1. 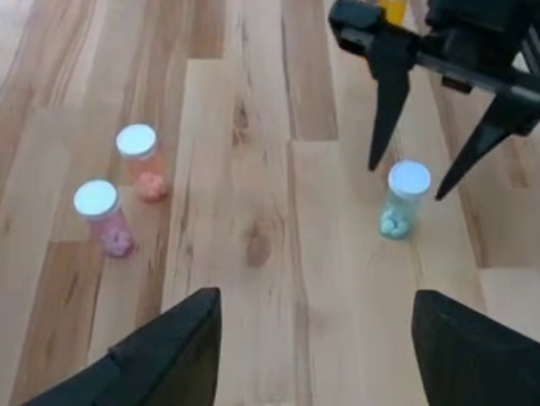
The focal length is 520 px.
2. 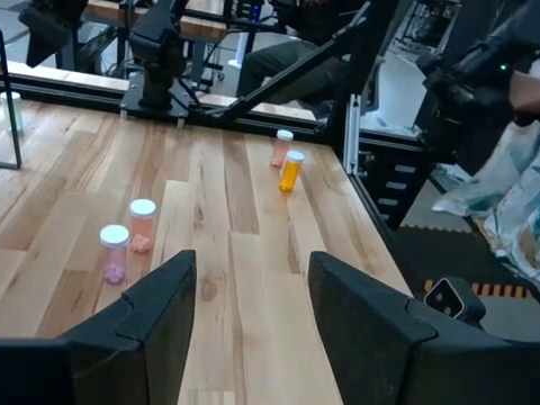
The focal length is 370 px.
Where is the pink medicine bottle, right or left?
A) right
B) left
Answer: B
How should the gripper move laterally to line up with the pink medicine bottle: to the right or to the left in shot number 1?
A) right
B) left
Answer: B
